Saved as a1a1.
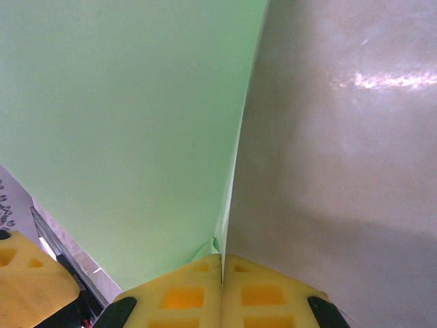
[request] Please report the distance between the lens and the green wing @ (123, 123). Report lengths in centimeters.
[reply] 9.4 cm from the camera.
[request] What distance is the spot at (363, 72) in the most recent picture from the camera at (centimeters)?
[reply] The camera is 6.2 cm from the spot at (363, 72) in the most recent picture.
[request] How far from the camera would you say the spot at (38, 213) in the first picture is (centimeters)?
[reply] Around 53.2 cm.
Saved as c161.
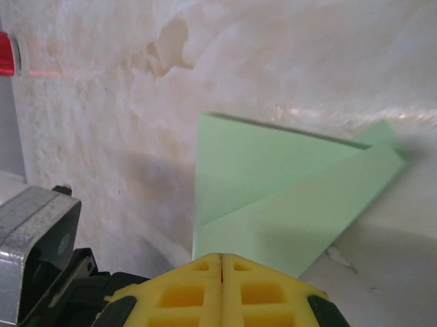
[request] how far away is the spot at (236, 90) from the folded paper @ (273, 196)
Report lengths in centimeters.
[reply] Estimated: 4.9 cm.
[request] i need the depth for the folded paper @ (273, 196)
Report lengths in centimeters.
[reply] About 11.3 cm.
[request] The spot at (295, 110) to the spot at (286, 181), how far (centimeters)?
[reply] Looks like 2.8 cm.
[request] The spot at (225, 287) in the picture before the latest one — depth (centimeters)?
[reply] The camera is 6.8 cm from the spot at (225, 287) in the picture before the latest one.
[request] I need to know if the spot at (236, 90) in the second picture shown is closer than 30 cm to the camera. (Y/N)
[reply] Y.
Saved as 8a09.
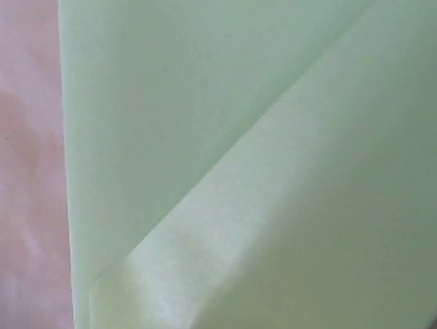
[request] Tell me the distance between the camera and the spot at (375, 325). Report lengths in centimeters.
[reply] Estimated at 6.6 cm.
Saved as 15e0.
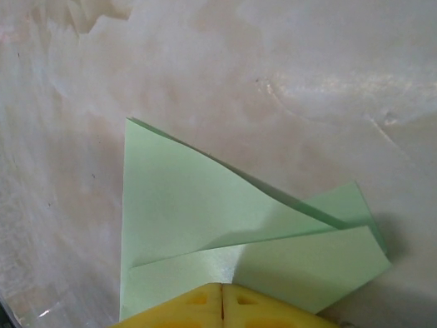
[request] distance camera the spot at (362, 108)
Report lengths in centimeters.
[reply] Somewhere near 5.8 cm.
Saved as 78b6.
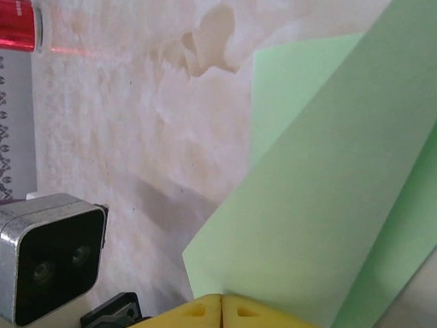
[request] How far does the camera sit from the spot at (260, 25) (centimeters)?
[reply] 12.0 cm from the camera.
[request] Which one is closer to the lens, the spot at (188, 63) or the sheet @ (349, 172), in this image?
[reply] The sheet @ (349, 172) is the nearer one.
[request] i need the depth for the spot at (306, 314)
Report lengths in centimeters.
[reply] 8.7 cm or so.
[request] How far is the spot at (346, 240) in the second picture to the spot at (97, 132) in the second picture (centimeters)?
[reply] Just about 21.6 cm.
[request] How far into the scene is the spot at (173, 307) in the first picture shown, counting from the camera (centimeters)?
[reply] Roughly 6.1 cm from the viewpoint.
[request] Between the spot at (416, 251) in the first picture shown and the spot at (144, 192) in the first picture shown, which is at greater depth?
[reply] It would be the spot at (144, 192) in the first picture shown.
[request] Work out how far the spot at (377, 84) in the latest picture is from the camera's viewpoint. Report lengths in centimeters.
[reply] Estimated at 7.5 cm.
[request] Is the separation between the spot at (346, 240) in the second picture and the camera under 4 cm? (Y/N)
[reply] N.
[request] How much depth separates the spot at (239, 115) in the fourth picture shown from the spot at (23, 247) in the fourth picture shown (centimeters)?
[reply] I'd say 18.0 cm.
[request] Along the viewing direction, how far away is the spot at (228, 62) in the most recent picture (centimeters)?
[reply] About 13.6 cm from the camera.
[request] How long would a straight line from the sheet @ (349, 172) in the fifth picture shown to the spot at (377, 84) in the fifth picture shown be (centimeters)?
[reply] That's roughly 2.1 cm.
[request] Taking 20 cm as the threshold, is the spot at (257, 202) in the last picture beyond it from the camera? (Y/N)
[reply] N.
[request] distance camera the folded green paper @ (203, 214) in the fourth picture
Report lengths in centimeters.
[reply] Looks like 9.3 cm.
